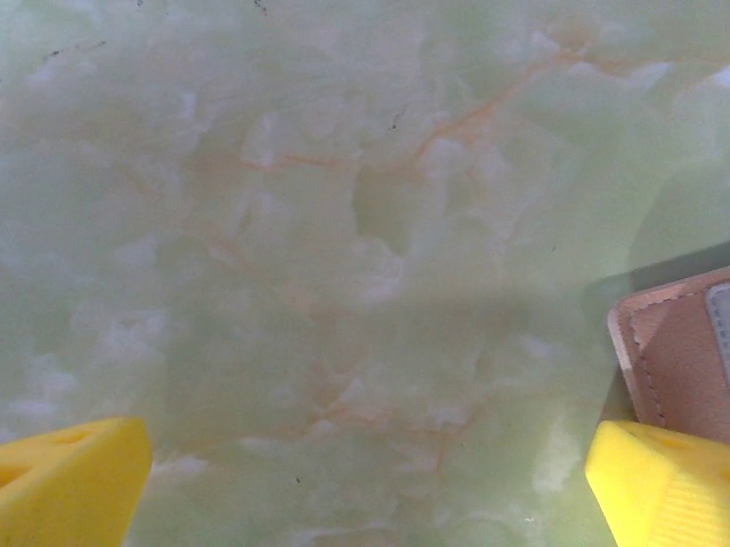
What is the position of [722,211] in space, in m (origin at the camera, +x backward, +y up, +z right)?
(-0.095, 0.013, 0.076)

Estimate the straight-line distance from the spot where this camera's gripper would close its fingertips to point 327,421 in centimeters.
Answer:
1.0

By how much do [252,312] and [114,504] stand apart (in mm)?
44

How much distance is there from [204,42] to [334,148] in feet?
0.132

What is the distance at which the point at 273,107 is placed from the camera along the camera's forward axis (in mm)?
102

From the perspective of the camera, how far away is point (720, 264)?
0.094 m

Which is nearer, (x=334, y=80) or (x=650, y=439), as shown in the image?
(x=650, y=439)

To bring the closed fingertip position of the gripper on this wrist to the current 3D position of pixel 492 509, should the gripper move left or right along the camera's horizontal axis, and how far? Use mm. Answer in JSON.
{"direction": "right", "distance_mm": 26}

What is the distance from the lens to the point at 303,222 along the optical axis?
0.100 meters

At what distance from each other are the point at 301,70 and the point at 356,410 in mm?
77

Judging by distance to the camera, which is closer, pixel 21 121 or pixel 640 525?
pixel 640 525

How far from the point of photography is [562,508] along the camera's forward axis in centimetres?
9.3

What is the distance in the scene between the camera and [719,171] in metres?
0.095

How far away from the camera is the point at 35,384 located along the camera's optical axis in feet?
0.331

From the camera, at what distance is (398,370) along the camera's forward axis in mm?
97

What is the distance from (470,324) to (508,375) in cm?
1.3

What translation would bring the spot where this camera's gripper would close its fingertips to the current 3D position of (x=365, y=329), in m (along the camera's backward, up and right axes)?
(-0.002, 0.017, -0.001)

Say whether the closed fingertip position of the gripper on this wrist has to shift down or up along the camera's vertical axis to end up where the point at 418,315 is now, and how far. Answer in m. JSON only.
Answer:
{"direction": "up", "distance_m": 0.021}

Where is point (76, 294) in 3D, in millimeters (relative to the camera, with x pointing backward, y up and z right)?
(-102, -5, -66)

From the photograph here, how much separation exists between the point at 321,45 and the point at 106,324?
8.0 cm

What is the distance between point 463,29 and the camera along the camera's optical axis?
10.1 cm

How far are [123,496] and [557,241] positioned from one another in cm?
10.2

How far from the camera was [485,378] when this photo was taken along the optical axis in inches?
3.76

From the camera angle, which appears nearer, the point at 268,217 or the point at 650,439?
the point at 650,439

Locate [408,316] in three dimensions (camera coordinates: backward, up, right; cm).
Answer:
(-9.7, -0.9, 0.9)
